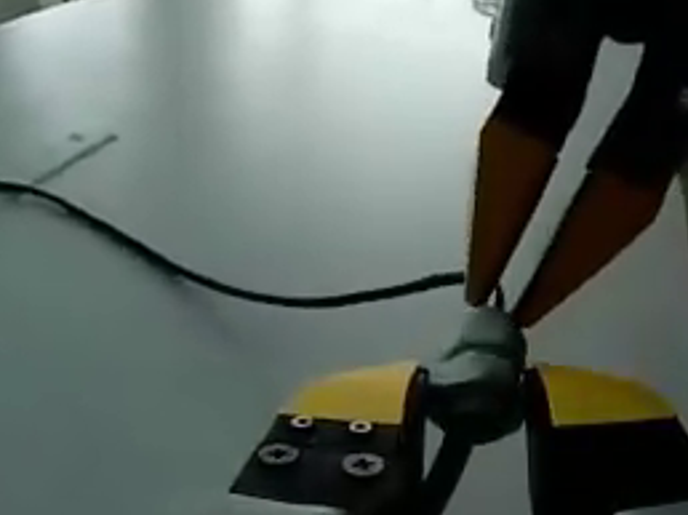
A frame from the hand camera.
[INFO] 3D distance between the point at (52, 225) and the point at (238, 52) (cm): 47.4
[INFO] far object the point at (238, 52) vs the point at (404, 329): point at (238, 52)
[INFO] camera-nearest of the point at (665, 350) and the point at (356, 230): point at (665, 350)
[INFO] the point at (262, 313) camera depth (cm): 37.5
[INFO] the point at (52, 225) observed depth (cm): 43.8
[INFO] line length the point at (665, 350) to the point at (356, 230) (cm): 24.8
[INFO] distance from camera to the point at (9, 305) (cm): 36.1
